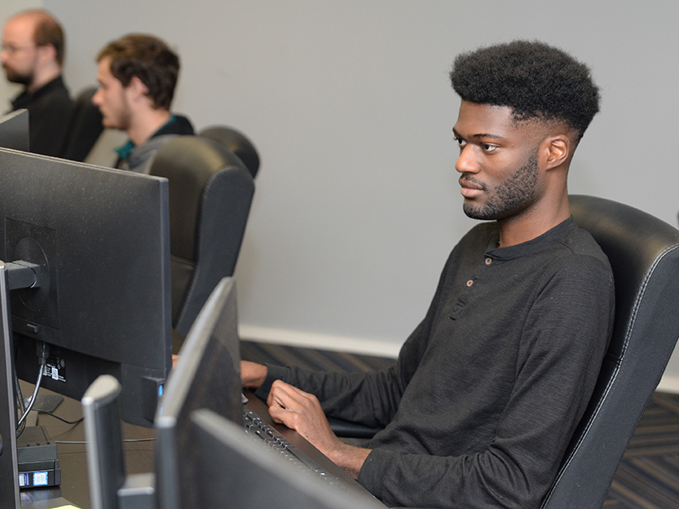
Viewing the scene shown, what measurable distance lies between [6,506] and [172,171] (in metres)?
1.11

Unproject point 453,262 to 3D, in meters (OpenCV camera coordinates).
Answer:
(0.23, 0.02, 1.53)

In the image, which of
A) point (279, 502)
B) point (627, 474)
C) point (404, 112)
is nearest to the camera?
point (279, 502)

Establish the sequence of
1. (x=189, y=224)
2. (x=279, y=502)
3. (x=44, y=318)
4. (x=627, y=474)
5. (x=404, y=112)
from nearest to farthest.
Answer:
(x=279, y=502) → (x=44, y=318) → (x=189, y=224) → (x=627, y=474) → (x=404, y=112)

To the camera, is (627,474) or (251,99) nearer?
(627,474)

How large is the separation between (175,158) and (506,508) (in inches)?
47.6

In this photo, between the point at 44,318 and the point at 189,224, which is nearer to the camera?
the point at 44,318

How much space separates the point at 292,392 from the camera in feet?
4.62

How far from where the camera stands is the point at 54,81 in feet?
11.4

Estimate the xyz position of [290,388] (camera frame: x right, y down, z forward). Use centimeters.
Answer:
(-9, 25, 143)

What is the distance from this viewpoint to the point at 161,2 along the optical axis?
11.4 feet

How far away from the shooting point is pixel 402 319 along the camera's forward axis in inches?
130

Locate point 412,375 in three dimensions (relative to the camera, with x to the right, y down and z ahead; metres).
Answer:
(0.15, 0.25, 1.56)

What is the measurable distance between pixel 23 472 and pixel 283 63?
2.53 meters

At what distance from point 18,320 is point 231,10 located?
2616mm

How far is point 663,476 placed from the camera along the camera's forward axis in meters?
2.43

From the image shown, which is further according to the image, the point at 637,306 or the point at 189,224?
the point at 189,224

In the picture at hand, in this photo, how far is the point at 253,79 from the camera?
335cm

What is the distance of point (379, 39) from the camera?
312 cm

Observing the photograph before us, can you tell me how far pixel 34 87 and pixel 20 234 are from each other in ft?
9.36

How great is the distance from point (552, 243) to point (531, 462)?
378 mm

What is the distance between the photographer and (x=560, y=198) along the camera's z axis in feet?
4.38

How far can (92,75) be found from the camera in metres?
3.71
